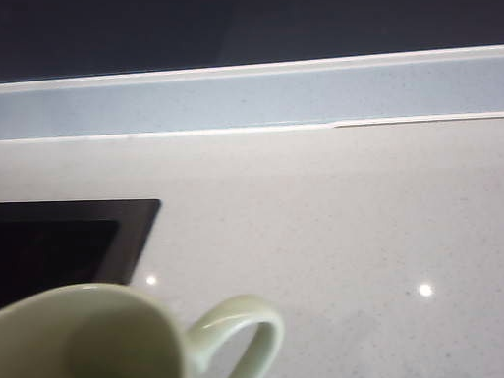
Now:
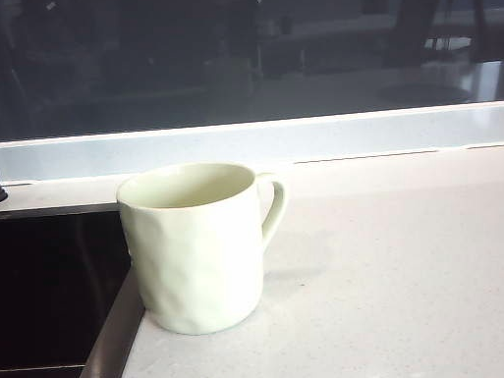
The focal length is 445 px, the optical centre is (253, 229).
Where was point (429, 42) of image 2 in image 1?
out of view
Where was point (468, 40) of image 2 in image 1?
out of view
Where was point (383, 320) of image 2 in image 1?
out of view
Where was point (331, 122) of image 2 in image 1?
[398, 67]
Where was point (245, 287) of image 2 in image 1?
out of view
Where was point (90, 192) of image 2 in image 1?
[47, 172]
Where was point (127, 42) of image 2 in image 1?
out of view
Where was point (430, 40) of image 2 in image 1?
out of view
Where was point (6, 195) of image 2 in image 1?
out of view
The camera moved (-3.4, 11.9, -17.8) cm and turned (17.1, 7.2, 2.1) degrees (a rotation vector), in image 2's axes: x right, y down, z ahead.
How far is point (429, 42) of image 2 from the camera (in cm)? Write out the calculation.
In image 1: out of view, so can't triangulate
Estimated depth: about 56.1 cm
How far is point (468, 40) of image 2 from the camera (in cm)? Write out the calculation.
In image 1: out of view, so can't triangulate
Estimated depth: about 56.0 cm
